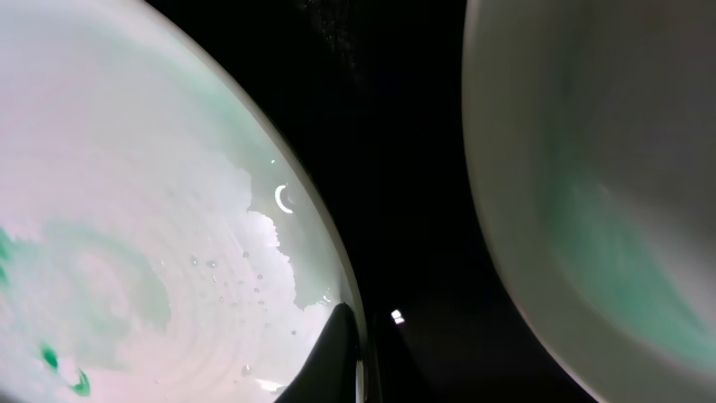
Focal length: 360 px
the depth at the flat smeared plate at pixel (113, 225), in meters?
0.106 metres
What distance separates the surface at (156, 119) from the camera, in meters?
0.089 metres
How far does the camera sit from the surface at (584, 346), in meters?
0.089 metres
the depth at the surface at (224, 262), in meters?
0.099 metres
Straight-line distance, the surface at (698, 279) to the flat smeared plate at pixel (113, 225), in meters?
0.154 metres
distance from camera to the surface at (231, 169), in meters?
0.087 metres
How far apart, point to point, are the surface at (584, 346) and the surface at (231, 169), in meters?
0.097 metres
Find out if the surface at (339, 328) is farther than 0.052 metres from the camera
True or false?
true
